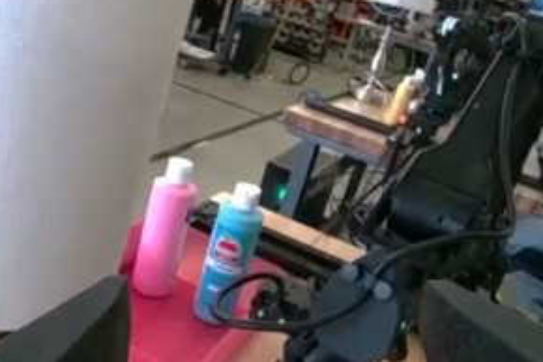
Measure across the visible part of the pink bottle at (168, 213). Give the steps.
Physical size ≈ 17.0 cm
Edges: (148, 296), (182, 157)
Size in pixels = √((182 − 148)² + (296 − 157)²) = 143 px
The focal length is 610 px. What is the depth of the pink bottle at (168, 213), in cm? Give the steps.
Depth = focal length × physical size / size in pixels = 610 × 17.0 / 143 = 72.5 cm
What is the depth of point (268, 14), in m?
5.37
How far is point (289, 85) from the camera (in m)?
5.60
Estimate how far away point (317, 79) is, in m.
5.62
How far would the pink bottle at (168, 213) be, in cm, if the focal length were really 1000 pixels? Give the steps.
Depth = focal length × physical size / size in pixels = 1000 × 17.0 / 143 = 118.9 cm
